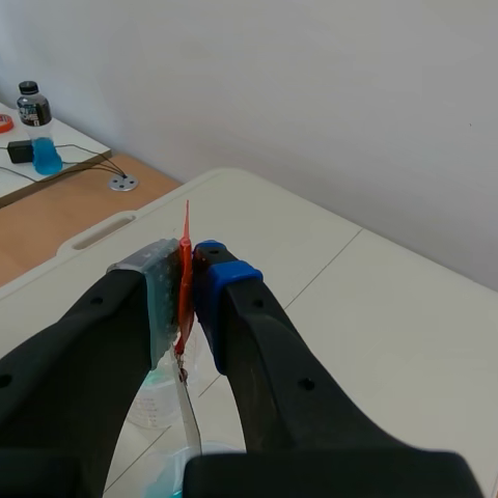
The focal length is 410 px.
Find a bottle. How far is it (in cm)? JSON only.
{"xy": [34, 113], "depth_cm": 94.3}
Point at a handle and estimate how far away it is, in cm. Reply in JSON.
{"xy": [104, 228], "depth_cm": 58.9}
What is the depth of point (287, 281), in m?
0.531
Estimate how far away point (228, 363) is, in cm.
10.1
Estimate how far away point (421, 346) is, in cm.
47.0
